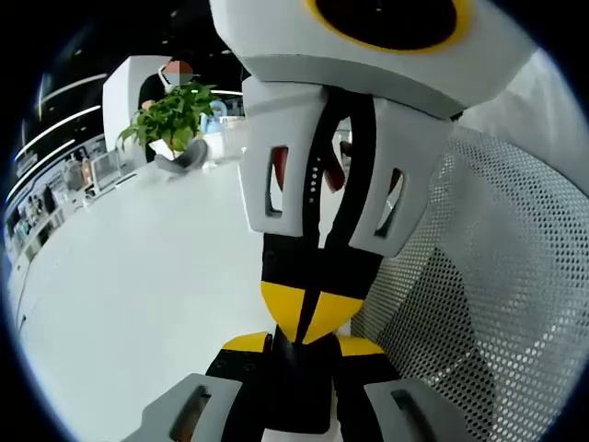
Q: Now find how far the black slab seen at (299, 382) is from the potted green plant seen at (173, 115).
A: The distance is about 67.8 cm.
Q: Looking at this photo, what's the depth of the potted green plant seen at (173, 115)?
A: It's about 40.0 cm away.
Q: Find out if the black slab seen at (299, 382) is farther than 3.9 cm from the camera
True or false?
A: true
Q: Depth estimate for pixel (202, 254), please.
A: Somewhere near 19.5 cm.
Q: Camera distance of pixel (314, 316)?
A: Estimated at 8.9 cm.
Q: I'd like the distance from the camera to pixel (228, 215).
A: 26.5 cm from the camera.
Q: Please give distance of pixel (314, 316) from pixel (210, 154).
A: I'd say 60.9 cm.
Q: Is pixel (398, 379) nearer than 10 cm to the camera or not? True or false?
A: true
